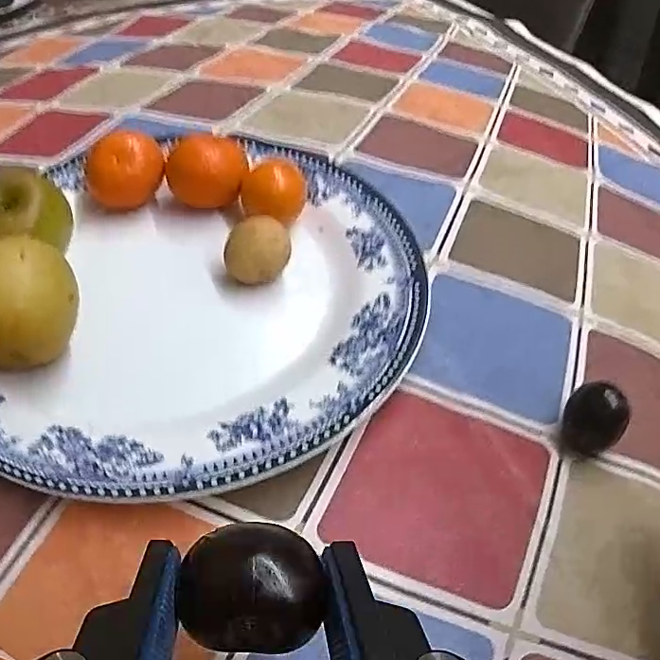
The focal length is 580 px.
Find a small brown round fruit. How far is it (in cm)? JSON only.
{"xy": [258, 247], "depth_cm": 22.6}
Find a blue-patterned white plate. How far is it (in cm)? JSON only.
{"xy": [190, 384], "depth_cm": 21.0}
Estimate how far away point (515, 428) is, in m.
0.199
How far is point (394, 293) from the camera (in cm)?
22.3
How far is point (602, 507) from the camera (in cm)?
17.8
